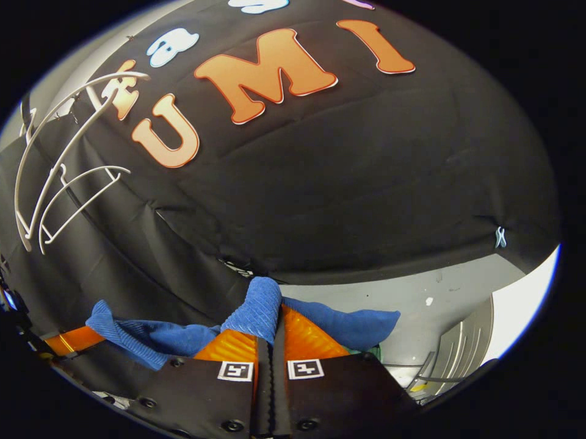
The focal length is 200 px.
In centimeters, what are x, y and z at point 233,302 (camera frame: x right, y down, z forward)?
(-34.7, 57.6, 105.1)

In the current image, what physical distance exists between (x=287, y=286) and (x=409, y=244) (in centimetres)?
83.5

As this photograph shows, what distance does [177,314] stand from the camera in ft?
2.720

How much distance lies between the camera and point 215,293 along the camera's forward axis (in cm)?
97.8

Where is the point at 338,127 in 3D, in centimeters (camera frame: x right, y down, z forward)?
(16.4, -35.4, 58.9)

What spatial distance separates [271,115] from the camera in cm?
57.1

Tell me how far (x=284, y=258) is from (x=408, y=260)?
2.359 ft

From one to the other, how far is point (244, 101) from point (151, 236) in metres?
0.825

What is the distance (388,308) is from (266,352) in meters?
1.067

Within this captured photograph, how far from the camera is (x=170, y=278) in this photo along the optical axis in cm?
81.7

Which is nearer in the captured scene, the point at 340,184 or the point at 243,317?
the point at 243,317

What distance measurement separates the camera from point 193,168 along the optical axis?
27.74 inches

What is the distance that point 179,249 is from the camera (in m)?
0.895

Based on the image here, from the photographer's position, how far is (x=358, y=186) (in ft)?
2.397

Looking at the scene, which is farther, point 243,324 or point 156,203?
point 156,203

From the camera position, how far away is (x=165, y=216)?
2.810ft

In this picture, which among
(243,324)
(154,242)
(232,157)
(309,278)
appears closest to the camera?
(243,324)

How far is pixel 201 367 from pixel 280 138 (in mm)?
693

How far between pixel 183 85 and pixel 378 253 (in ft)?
4.029

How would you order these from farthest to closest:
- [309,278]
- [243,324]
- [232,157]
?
[309,278] → [232,157] → [243,324]

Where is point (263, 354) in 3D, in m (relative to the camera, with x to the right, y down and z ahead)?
(-0.013, 0.081, 0.080)

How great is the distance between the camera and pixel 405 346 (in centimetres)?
65.2

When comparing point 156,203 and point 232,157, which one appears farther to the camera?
point 156,203
